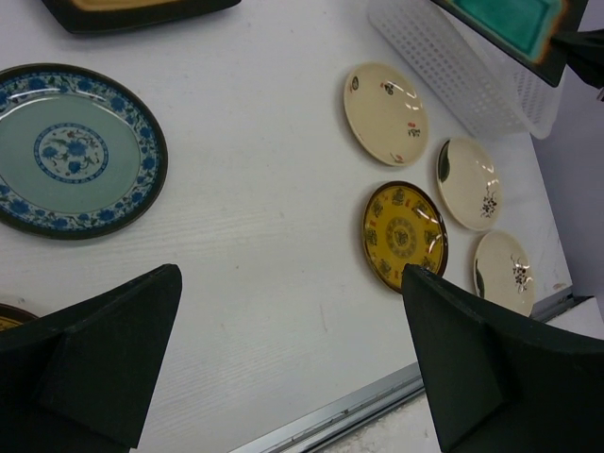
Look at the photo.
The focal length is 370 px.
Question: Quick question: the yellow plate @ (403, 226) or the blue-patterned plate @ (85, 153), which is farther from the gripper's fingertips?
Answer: The yellow plate

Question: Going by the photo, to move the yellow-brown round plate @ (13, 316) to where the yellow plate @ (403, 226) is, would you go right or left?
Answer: Right

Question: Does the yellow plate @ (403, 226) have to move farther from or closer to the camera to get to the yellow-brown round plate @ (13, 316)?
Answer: Closer

